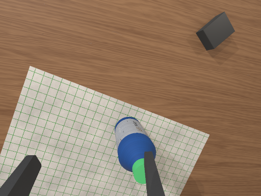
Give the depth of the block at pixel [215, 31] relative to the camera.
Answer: ~31.5cm.
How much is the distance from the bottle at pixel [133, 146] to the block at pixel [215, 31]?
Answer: ~29.3cm.
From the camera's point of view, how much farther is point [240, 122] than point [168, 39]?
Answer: ~7.0cm.
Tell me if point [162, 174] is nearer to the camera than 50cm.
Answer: Yes.
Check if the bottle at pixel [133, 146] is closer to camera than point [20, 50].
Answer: Yes.
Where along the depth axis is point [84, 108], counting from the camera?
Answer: ~32.6cm.
